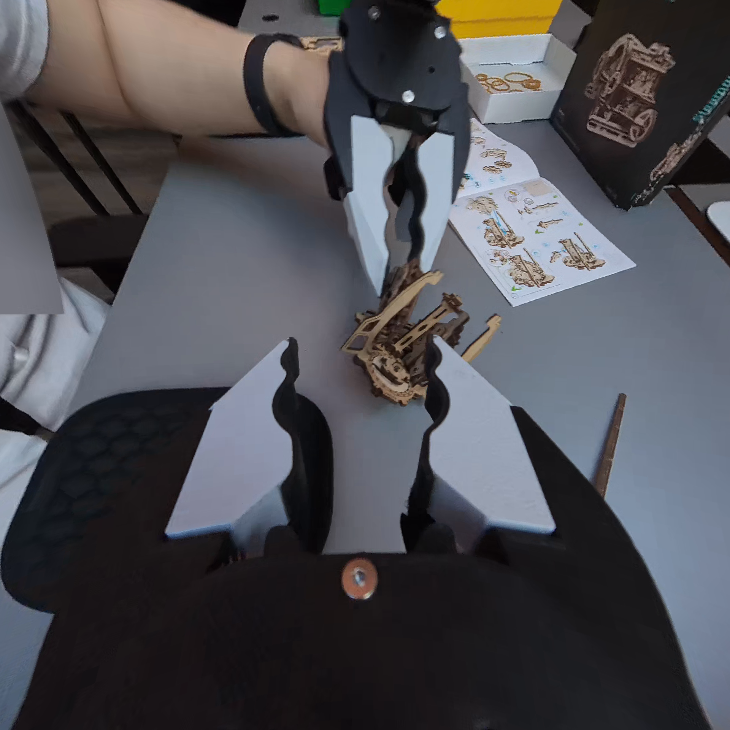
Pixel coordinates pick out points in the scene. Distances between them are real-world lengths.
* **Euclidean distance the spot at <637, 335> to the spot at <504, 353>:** 0.118 m
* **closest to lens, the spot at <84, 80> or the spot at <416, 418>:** the spot at <416, 418>
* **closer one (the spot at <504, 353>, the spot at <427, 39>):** the spot at <427, 39>
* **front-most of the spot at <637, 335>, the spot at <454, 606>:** the spot at <454, 606>
